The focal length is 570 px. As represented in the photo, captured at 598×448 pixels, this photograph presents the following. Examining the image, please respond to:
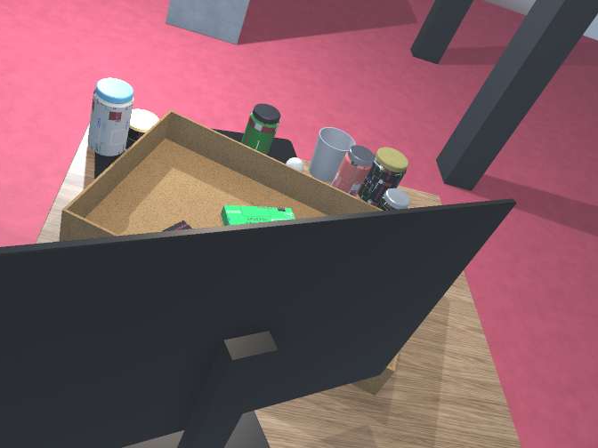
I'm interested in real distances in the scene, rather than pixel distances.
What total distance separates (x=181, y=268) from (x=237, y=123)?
2146 mm

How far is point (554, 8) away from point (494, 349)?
132.4 centimetres

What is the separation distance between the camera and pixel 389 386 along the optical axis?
0.999 m

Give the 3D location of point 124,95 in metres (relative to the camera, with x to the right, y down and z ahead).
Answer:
(-0.338, -0.248, 1.093)

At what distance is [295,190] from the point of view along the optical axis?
126.2 cm

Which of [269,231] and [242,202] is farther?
[242,202]

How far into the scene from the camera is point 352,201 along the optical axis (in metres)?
1.237

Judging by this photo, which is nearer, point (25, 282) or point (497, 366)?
point (25, 282)

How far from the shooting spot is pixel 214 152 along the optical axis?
4.145ft

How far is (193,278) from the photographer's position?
0.502 m

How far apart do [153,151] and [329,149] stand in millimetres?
391

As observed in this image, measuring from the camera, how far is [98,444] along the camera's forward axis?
2.145ft

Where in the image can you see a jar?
(383,174)

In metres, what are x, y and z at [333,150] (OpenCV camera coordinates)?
(0.077, -0.166, 1.302)

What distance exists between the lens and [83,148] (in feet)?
3.832

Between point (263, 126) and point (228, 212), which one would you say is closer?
point (228, 212)

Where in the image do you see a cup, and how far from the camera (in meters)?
(328,155), 1.315 meters

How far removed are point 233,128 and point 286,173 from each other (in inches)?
52.95

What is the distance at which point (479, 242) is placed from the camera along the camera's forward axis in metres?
0.710
